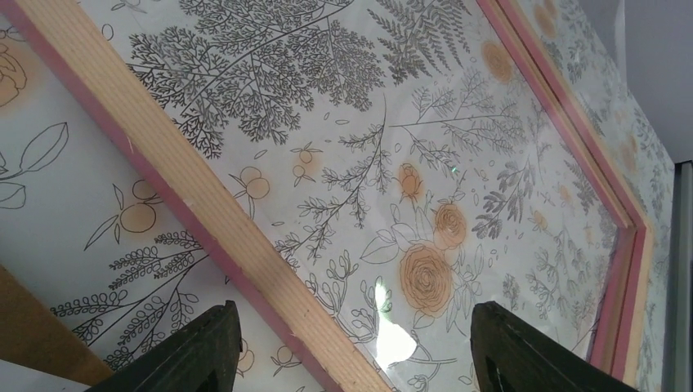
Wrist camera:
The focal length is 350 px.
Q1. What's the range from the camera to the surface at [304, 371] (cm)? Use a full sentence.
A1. The distance from the camera to the surface at [304, 371] is 14.5cm.

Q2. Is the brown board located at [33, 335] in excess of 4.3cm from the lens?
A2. yes

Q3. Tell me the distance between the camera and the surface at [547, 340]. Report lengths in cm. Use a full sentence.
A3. By my estimate, the surface at [547, 340] is 6.8cm from the camera.

